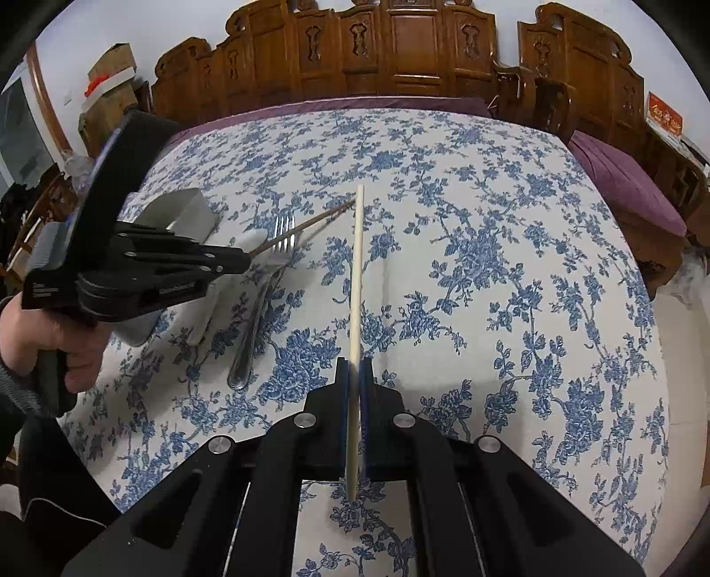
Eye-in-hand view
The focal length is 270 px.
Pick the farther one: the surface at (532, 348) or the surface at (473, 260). The surface at (473, 260)
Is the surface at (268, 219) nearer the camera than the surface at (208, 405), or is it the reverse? The surface at (208, 405)
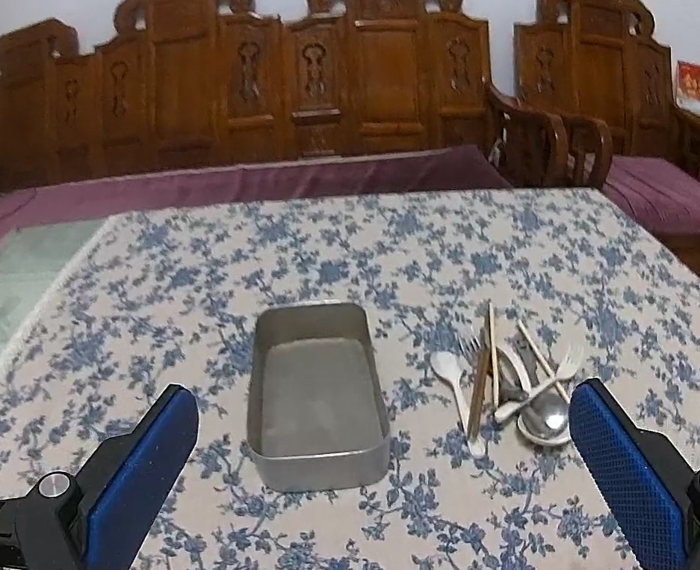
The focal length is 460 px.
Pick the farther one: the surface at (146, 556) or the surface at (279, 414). The surface at (279, 414)
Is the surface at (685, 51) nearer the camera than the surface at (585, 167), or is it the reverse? The surface at (585, 167)
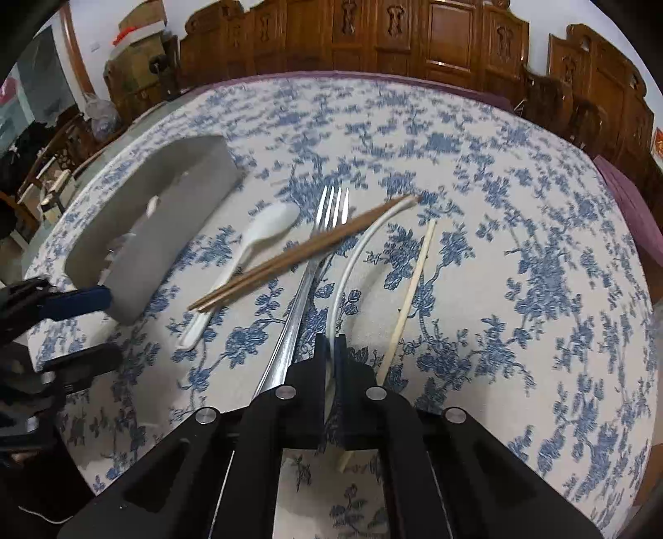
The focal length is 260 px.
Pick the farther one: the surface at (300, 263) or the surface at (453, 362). The surface at (300, 263)
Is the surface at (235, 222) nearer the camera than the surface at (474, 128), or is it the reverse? The surface at (235, 222)
